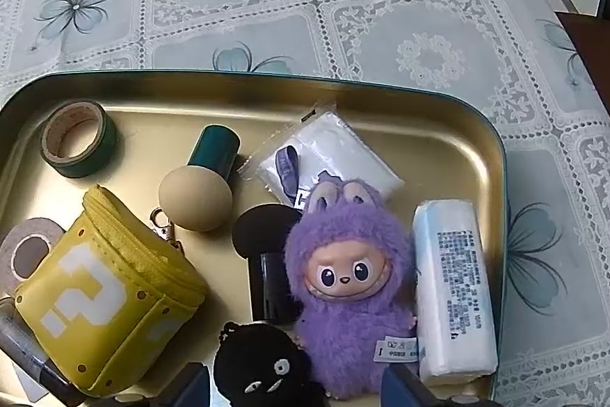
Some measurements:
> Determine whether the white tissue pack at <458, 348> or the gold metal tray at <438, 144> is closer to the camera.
Between the white tissue pack at <458, 348> and the gold metal tray at <438, 144>, the one closer to the camera is the white tissue pack.
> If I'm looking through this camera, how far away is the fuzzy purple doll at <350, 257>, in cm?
The estimated depth of the fuzzy purple doll at <350, 257> from the camera is 21.5 centimeters.
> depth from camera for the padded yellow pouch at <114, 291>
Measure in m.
In camera coordinates, the padded yellow pouch at <114, 291> has a depth of 0.202 meters.
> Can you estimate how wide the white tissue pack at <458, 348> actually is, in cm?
The white tissue pack at <458, 348> has a width of 3.0 centimeters.
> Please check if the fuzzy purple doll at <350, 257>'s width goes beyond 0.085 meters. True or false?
false
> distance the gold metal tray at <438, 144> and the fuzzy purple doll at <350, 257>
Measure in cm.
Going straight from the gold metal tray at <438, 144> to the fuzzy purple doll at <350, 257> covers 10.6 centimeters.
